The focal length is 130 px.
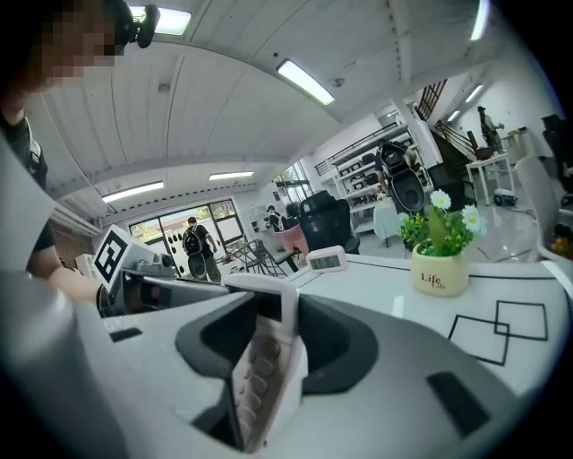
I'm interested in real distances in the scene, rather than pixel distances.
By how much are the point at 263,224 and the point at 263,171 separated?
5.683ft

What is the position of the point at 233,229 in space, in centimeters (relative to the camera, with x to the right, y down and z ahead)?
(-161.3, 1.7, 443.3)

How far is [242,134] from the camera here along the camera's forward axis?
89.05 inches

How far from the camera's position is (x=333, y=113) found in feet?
7.710

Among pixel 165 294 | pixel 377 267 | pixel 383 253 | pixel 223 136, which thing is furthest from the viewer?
pixel 223 136

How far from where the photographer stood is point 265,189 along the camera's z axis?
15.306ft

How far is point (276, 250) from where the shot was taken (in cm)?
433.3

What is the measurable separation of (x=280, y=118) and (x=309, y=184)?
2.527 metres

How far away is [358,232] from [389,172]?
1847mm

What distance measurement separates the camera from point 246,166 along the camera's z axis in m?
3.461

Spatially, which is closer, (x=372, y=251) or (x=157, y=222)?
(x=372, y=251)

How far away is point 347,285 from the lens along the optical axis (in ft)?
1.101

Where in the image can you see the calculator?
(265, 359)

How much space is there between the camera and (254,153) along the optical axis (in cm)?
307.8

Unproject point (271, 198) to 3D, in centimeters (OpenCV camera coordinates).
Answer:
(-32.0, -107.5, 462.3)

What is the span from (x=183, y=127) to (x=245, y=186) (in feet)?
10.184

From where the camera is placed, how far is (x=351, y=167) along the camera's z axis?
105.62 inches

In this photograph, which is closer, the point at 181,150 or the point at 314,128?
the point at 181,150
